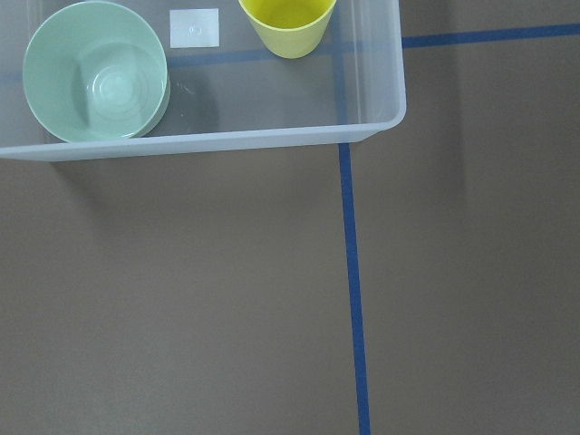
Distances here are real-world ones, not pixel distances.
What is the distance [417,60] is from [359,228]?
0.159 meters

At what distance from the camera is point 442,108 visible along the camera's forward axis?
37.5 cm

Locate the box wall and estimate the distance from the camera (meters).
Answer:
[271, 138], 0.304 meters

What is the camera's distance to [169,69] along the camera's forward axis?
1.256 ft

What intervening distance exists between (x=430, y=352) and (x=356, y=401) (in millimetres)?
79

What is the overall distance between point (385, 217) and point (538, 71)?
7.38 inches

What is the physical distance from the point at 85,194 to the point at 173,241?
3.61 inches

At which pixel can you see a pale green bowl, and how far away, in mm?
[95,72], 381 mm

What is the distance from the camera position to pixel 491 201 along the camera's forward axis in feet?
1.226

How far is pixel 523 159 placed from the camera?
14.67 inches

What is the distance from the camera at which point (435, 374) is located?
1.236ft

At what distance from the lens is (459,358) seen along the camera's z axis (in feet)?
1.233

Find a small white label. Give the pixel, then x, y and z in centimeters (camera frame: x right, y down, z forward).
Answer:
[195, 26], at (-8.6, -17.5, 38.1)

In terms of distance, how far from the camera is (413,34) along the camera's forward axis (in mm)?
375

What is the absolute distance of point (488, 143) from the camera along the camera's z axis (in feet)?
1.225

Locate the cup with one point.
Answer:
(285,23)

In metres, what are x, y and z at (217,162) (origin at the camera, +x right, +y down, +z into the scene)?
(-0.066, -0.052, 0.381)

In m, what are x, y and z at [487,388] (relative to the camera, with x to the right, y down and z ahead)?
(0.175, 0.150, 0.375)
